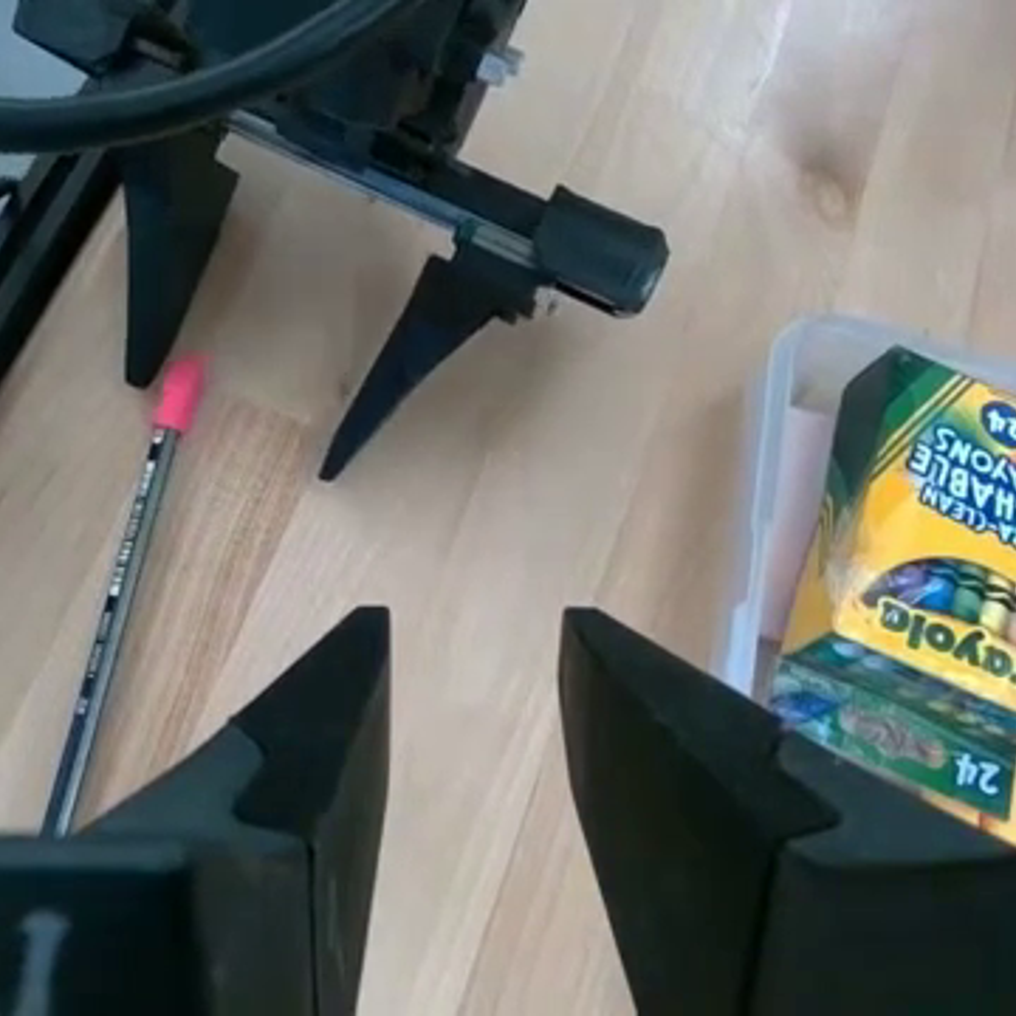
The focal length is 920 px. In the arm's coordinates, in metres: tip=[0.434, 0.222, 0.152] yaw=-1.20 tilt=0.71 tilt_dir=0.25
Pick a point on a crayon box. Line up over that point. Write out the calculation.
Crayon box: pixel (955, 551)
Spot straight below the gripper: (367, 762)
Gap right in the image: about 0.156 m
Gap up in the image: about 0.053 m
Image right, in the arm's axes = (cos(yaw), sin(yaw)) = (cos(-1.20), sin(-1.20)) = (0.362, -0.932)
Image up, in the arm's axes = (-sin(yaw), cos(yaw)) = (0.932, 0.362)
Move = gap right * image right + gap up * image up = 0.156 * (0.362, -0.932) + 0.053 * (0.932, 0.362) = (0.106, -0.126) m
New position = tip + move = (0.434, 0.222) + (0.106, -0.126) = (0.540, 0.096) m
Length of the move = sqrt(0.106^2 + (-0.126)^2) = 0.165 m
Lined up already (within 0.02 m)? 0.165 >= 0.02, so no
